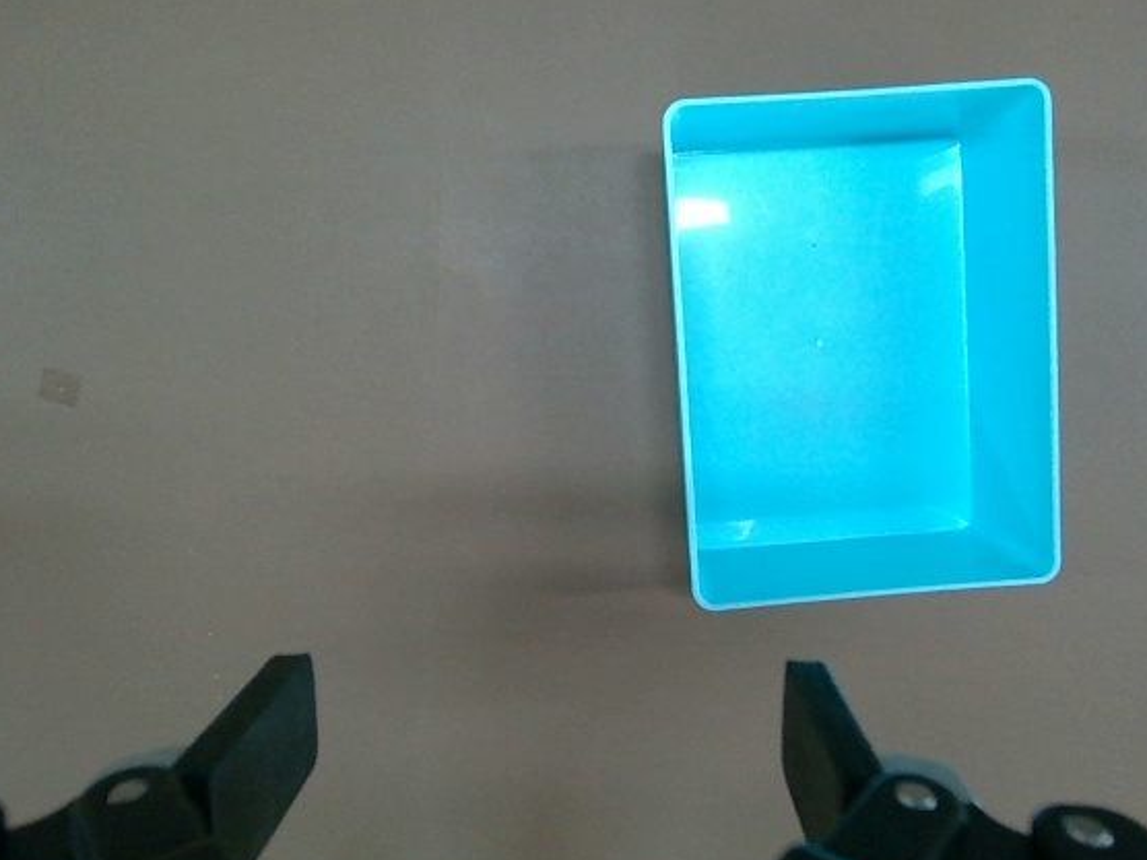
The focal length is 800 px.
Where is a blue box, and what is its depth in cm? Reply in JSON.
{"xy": [863, 234], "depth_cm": 59.4}
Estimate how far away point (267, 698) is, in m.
0.131
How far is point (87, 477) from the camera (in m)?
0.594
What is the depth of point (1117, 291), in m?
0.601
